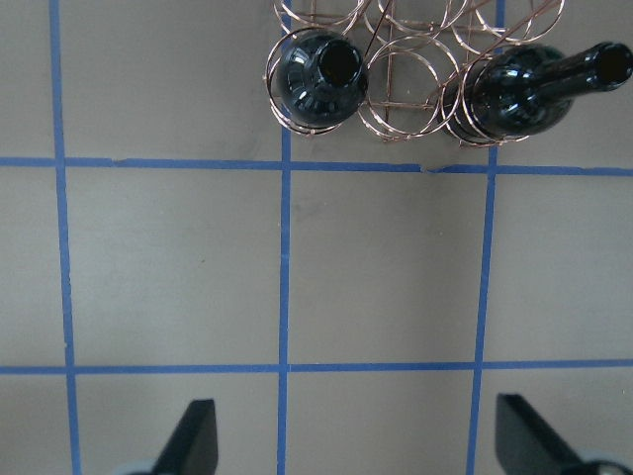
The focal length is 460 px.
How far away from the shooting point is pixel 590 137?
53.0cm

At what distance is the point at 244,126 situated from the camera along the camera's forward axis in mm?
501

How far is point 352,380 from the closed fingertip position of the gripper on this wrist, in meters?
0.407

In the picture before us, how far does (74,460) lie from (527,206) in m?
0.614

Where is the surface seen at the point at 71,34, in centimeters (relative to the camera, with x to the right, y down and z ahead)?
(-26.3, -21.0, 47.6)

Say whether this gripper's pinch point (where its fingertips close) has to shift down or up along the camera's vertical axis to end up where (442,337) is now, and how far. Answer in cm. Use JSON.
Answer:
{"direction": "down", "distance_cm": 6.4}

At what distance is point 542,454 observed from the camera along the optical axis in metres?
0.114

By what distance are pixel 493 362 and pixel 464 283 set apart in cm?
10.8

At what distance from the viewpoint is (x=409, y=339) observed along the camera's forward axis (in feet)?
1.797

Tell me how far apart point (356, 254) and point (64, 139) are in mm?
343

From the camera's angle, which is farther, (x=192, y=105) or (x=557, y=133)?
(x=557, y=133)

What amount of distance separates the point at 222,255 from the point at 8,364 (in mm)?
274

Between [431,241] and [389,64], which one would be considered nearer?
[389,64]

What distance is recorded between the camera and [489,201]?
1.745 ft

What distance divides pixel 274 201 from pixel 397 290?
17.7 cm

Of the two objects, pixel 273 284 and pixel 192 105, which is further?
pixel 273 284

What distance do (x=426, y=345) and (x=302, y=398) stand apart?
0.532ft

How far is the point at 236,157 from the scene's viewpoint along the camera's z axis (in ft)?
1.658

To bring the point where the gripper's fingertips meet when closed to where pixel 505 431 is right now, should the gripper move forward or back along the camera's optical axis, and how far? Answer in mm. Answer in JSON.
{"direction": "back", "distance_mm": 22}

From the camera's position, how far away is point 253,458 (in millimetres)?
554

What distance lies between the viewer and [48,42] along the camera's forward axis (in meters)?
0.476

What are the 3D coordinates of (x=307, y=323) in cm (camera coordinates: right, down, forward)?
(-1.8, 10.4, 53.6)

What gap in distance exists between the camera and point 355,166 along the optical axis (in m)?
0.516

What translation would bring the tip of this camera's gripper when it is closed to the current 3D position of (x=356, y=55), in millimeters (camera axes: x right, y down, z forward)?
(8, -160, 97)

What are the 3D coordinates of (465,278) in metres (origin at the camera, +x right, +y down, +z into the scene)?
(0.170, 0.052, 0.542)
